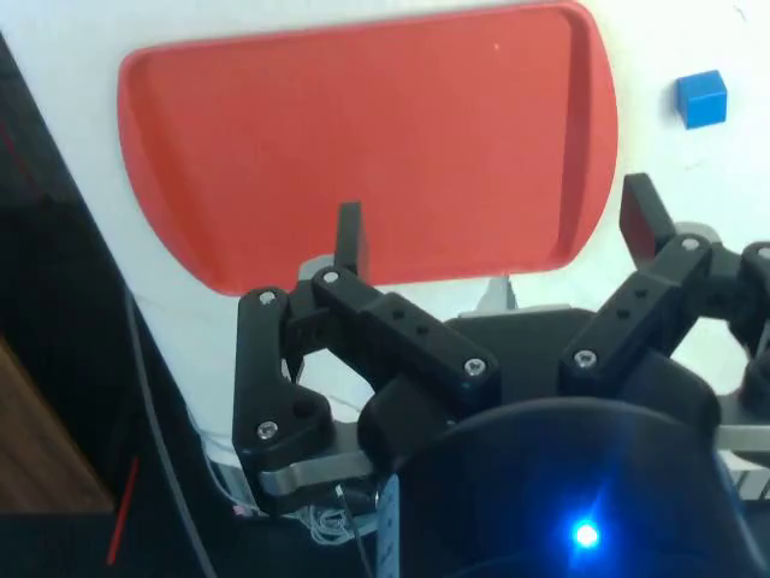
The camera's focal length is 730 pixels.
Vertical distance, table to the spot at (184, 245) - 24 mm
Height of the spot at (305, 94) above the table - 0 mm
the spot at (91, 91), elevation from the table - 0 mm
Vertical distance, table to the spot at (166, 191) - 19 mm
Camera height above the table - 507 mm
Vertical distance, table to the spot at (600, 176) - 26 mm
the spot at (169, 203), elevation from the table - 21 mm
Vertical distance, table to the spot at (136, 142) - 22 mm
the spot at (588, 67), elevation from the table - 15 mm
